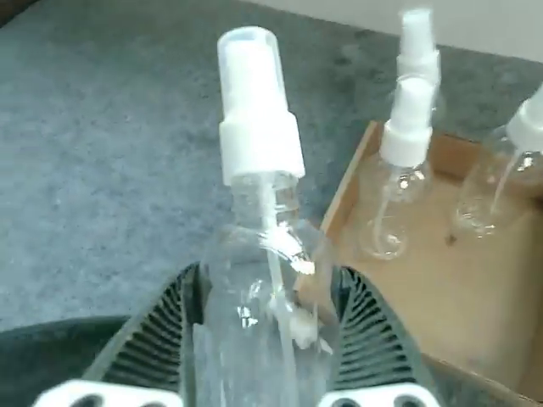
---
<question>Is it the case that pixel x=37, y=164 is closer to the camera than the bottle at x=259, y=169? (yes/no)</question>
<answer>No</answer>
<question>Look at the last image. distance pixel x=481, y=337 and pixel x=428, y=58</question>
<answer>Approximately 177 mm</answer>
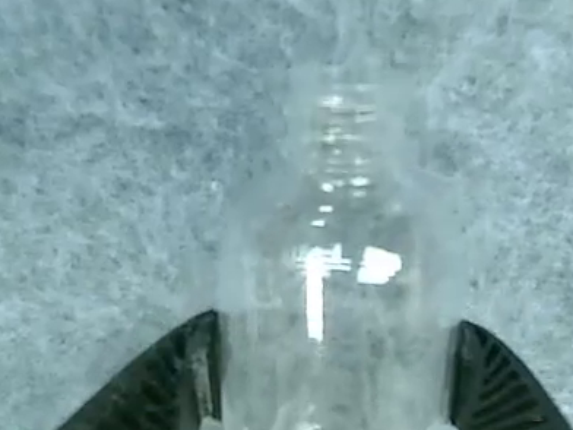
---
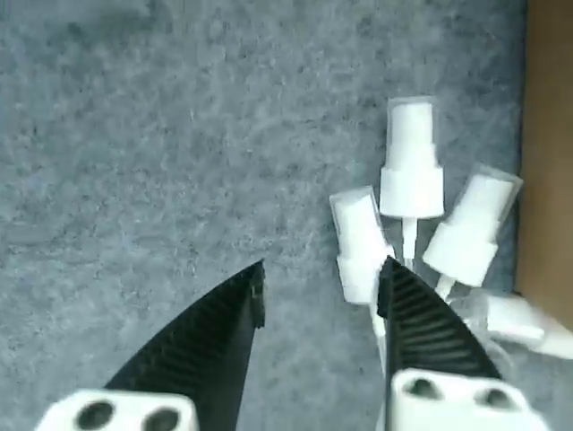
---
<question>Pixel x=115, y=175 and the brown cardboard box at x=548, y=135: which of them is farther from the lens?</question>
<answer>Pixel x=115, y=175</answer>
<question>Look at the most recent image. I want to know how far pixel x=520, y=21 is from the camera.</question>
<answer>Approximately 147 mm</answer>
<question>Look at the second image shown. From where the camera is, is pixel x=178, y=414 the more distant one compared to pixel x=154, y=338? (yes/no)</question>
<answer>No</answer>
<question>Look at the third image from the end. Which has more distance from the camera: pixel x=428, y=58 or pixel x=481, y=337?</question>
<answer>Pixel x=481, y=337</answer>
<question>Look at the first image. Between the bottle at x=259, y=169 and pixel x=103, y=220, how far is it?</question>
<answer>Approximately 282 mm</answer>
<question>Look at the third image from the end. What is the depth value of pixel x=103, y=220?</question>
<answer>Approximately 340 mm</answer>
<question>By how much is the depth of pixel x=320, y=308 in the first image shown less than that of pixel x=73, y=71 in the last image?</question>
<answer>51 mm</answer>
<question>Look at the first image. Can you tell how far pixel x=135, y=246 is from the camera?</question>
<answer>Approximately 321 mm</answer>
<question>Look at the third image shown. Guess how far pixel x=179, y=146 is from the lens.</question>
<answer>Approximately 161 mm</answer>
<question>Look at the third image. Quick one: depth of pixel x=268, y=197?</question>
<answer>Approximately 164 mm</answer>
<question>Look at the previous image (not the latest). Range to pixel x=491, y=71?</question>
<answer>Approximately 113 mm</answer>
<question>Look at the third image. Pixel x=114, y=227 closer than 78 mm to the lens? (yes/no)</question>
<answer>No</answer>
